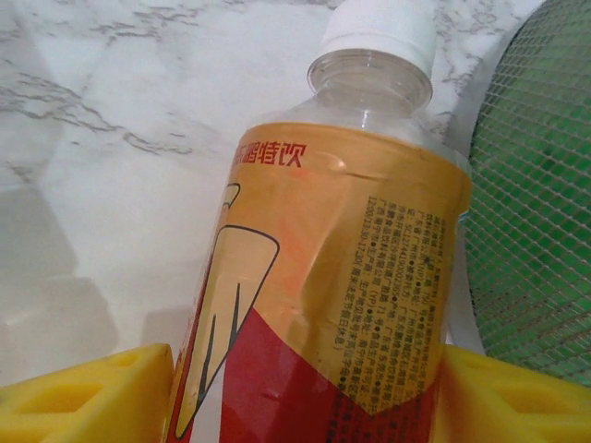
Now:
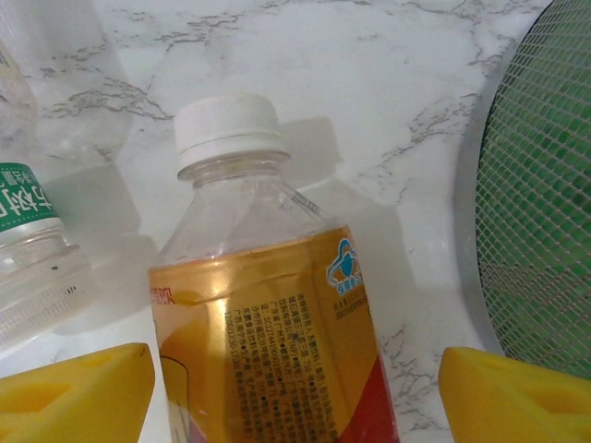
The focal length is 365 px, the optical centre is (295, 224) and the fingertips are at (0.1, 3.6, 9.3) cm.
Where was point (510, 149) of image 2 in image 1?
[507, 172]
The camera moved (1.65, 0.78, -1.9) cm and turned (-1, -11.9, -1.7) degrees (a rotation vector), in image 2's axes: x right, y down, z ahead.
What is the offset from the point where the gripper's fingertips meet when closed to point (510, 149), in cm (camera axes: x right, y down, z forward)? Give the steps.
In image 1: (507, 172)
Lens distortion: small
Without the rotation = (507, 172) rotated by (1, 11.9, 1.7) degrees = (627, 165)
Disparity in x = 627 − 510 = 117 px
Pixels from centre = 627 − 295 = 332 px
Depth = (focal length × move right − pixels from centre × move ahead) / disparity = (365 × 1.65 − 332 × (-1.9)) / 117 = (602.25 − (-630.8)) / 117 = 1233.05 / 117 = 10.5 cm
Right of the camera = (x − centre x) × depth / focal length = (510 − 295) × 10.5 / 365 = 6.2 cm
Down from the camera = (y − centre y) × depth / focal length = (149 − 224) × 10.5 / 365 = -2.2 cm
From the fingertips = (right, down, depth) − fingertips = (6.2, -2.2, 10.5) − (0.1, 3.6, 9.3) = (6.1, -5.8, 1.2) cm
Would the fingertips close on that exact spot? no
